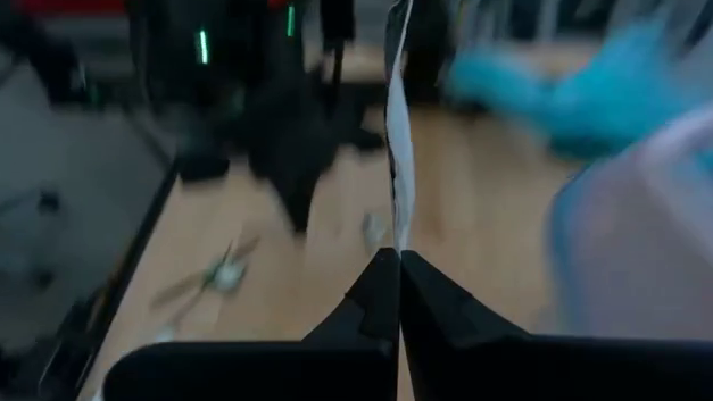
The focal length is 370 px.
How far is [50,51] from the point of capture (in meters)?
0.579

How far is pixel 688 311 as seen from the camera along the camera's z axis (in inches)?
5.22

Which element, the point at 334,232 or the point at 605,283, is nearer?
the point at 605,283

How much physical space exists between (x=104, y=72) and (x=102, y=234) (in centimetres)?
103.4

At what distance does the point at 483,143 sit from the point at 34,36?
70.6 cm

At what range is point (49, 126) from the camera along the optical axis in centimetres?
188.7

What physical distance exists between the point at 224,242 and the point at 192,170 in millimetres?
195

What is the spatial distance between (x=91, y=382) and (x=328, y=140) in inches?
13.55

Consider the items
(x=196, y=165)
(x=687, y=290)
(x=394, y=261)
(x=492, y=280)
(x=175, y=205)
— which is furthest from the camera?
(x=175, y=205)

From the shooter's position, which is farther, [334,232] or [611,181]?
[334,232]

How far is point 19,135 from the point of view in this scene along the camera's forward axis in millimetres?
1848

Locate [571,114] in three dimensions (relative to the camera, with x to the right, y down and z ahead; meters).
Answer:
(0.290, -0.117, 0.493)

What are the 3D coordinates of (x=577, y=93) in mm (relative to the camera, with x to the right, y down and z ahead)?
(294, -142, 486)

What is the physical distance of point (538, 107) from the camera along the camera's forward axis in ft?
1.648

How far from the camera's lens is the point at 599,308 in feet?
0.542

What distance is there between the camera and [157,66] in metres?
0.247

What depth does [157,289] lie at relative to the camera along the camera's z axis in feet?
1.404

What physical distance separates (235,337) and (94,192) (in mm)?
1586

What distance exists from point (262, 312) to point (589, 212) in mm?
340

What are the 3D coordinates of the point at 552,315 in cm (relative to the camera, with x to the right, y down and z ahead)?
(21.2, 12.5, 39.5)

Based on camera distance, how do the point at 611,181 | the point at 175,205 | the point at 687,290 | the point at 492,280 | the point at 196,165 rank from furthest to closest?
the point at 175,205, the point at 492,280, the point at 196,165, the point at 611,181, the point at 687,290

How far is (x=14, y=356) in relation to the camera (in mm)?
340

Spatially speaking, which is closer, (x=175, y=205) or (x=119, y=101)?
(x=175, y=205)
